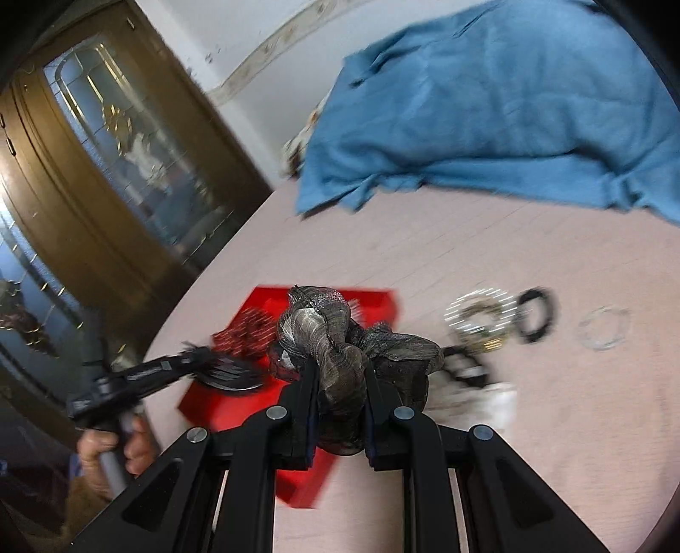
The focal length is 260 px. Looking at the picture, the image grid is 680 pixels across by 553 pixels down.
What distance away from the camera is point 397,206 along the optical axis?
44.7 cm

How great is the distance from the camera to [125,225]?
748mm

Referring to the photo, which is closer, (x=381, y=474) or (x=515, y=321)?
(x=381, y=474)

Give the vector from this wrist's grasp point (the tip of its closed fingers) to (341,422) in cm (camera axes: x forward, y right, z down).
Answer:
(-3.8, 0.1, 1.3)

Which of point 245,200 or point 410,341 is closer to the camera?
point 410,341

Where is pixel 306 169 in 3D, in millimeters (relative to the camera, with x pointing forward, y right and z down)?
(614, -75, -317)

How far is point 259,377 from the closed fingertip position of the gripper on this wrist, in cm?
19.0

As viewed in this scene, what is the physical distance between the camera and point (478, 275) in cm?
26.8

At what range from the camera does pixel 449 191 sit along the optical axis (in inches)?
16.02

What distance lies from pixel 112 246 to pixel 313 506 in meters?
1.068

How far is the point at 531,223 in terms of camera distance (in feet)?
0.881

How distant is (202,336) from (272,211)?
1.427ft

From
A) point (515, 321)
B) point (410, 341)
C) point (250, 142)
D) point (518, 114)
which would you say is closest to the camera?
point (410, 341)

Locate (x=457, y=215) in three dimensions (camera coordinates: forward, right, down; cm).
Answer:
(35.4, 18.5, -11.8)

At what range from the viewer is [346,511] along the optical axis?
0.530 ft

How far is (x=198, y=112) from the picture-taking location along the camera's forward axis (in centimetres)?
85.2

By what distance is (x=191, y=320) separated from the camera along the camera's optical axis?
536 mm

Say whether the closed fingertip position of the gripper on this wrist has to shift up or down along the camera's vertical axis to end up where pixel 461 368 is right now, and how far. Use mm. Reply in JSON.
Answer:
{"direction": "down", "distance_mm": 31}

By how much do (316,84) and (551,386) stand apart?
1.027 meters

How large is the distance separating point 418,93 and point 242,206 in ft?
3.164

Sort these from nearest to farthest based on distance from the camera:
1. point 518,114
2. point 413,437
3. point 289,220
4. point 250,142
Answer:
point 413,437 → point 518,114 → point 289,220 → point 250,142

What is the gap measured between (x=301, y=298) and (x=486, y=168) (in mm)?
419

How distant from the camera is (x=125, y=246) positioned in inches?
29.90

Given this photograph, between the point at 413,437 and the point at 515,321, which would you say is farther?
the point at 515,321

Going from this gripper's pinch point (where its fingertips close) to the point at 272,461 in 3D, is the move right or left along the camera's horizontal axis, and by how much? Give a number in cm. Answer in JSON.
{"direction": "left", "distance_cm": 1.8}

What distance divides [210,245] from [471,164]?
3.424ft

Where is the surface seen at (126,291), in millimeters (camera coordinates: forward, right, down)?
(785, -823, -7)
